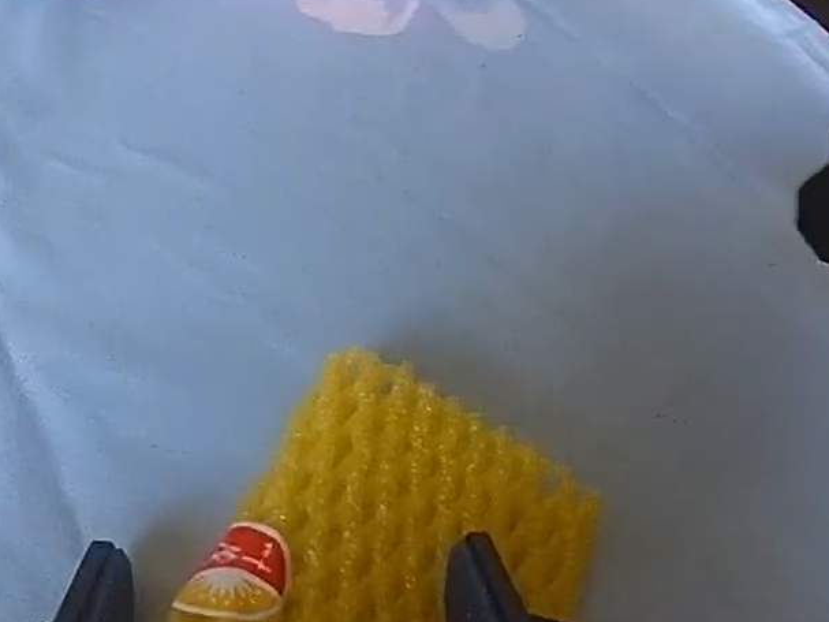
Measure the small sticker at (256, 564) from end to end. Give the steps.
Actual size ≈ 1.5 cm
Edges: (213, 619), (281, 535)
Size in the image = √((281 - 213)² + (619 - 535)²) = 108 px
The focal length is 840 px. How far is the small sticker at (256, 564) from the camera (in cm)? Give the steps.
Distance from the camera = focal length × actual size / size in the image = 840 × 1.5 / 108 = 11.7 cm
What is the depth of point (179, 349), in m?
0.159
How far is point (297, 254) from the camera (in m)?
0.177
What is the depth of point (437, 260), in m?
0.182
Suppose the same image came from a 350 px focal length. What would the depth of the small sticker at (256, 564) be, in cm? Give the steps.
Distance from the camera = focal length × actual size / size in the image = 350 × 1.5 / 108 = 4.9 cm
